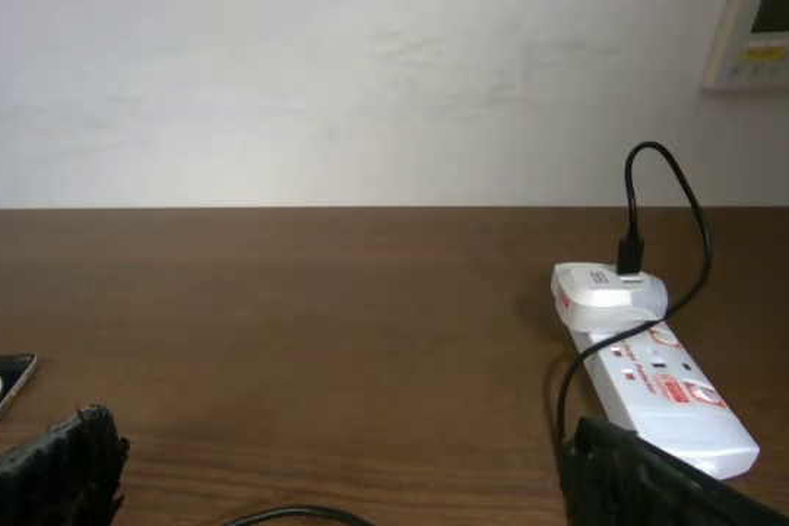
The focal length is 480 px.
lateral gap from the gripper to the white adapter at (x=662, y=401) (cm): right: 18.8
the white adapter at (x=662, y=401) forward separation from the jaw tips along the tool axis (cm): 15.2
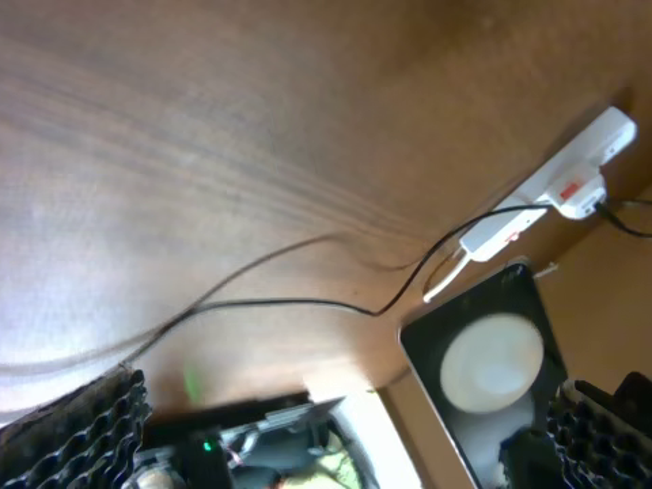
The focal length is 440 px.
lateral gap from the gripper to the white adapter at (x=564, y=185) (cm): right: 20.2
the white adapter at (x=564, y=185) forward separation from the jaw tips along the tool axis (cm): 34.1
